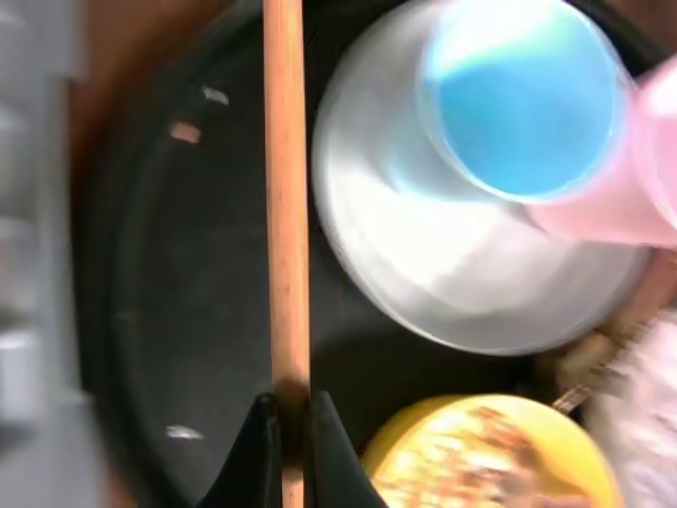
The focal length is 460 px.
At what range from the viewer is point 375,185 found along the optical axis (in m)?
0.248

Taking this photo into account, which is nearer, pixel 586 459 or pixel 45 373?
pixel 45 373

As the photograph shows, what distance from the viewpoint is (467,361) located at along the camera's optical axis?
25.7 centimetres

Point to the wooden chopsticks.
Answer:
[285,212]

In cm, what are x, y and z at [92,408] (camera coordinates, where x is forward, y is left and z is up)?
(19.2, 10.9, -6.8)

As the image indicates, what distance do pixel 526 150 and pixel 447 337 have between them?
100 mm

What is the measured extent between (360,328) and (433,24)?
0.548 feet

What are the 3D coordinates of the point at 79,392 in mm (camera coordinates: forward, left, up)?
(187, 112, -60)

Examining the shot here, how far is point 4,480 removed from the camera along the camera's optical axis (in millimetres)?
131

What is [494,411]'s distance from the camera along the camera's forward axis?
23.2 cm

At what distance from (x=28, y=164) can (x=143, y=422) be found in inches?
5.09

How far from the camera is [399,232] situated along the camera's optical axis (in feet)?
0.822

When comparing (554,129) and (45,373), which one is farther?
(554,129)

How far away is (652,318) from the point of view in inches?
9.62

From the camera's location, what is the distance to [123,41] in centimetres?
22.6

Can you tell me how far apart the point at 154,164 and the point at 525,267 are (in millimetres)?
208

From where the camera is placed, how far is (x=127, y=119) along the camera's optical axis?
223mm

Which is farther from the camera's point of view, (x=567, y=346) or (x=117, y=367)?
(x=567, y=346)
